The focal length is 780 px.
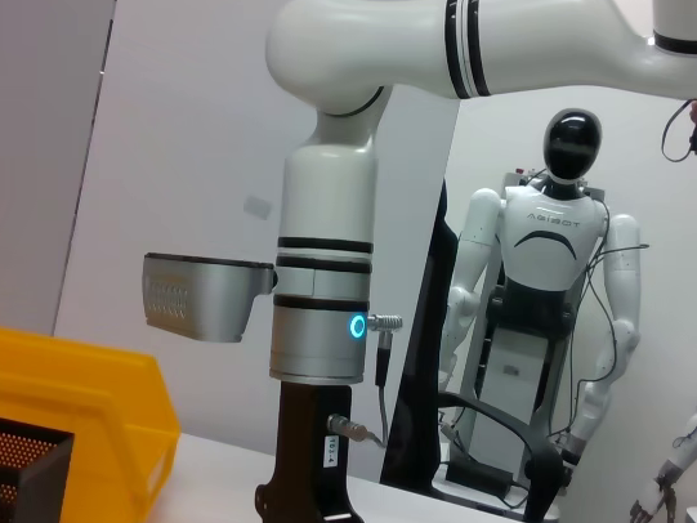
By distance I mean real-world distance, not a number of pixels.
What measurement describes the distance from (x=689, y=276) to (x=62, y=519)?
2486mm

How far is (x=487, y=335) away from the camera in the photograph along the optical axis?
250.3 cm

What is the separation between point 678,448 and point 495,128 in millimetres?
1158

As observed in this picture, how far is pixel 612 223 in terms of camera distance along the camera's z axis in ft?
7.506

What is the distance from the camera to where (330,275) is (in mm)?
495

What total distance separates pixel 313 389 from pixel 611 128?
2.353 meters

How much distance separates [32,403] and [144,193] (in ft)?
1.282

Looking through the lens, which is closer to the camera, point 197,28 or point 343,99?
point 343,99

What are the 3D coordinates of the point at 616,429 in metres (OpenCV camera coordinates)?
(0.924, 0.581, 2.714)

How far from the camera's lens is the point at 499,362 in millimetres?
2518

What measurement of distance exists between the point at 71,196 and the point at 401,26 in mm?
529

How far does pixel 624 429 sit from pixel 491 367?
1.890ft

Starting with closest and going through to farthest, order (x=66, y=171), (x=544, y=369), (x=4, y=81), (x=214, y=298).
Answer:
(x=214, y=298) → (x=4, y=81) → (x=66, y=171) → (x=544, y=369)

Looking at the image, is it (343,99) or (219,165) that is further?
(219,165)

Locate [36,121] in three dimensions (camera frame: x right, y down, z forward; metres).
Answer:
(-0.304, -0.137, 0.778)

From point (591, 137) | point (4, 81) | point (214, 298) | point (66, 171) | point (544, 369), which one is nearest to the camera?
point (214, 298)

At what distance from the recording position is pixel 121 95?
87.6cm

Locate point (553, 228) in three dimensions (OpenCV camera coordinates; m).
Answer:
(0.597, -0.096, 2.285)

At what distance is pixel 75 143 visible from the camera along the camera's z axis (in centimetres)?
85.6

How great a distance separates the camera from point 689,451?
2.286 metres

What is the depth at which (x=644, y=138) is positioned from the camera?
260.4cm

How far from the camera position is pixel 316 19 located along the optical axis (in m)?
0.476

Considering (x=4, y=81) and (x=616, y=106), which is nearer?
(x=4, y=81)
